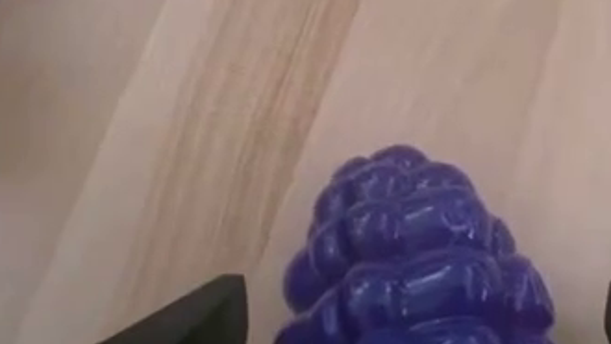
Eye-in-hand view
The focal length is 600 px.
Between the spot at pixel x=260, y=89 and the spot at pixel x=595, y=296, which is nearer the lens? the spot at pixel x=595, y=296
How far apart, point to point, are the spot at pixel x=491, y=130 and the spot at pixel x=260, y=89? 5.5 cm
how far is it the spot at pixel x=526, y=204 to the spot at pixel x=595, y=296 2.4 cm
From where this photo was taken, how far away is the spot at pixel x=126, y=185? 14.5 cm
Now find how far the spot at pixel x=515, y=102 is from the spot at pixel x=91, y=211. 10.1 cm
